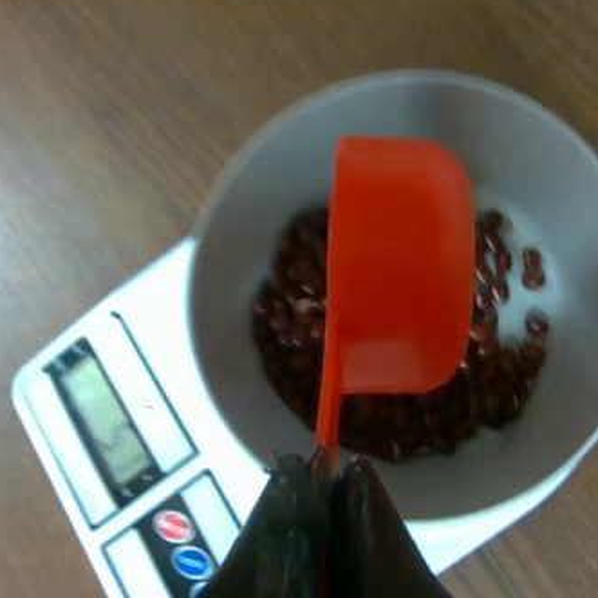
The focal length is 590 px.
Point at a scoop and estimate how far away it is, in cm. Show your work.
Position in the image: (401, 233)
Edge pixels: (328, 297), (470, 306)
Apparent size = √((470 − 328)² + (306 − 297)²) = 142 px
True size ≈ 3.0 cm
Distance = focal length × true size ÷ apparent size = 590 × 3.0 ÷ 142 = 12.5 cm
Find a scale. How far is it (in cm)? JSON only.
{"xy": [156, 477], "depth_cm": 22.1}
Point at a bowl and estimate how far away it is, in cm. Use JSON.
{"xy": [539, 174], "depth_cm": 17.2}
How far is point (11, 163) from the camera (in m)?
0.29
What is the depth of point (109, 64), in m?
0.29
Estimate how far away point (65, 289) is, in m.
0.27
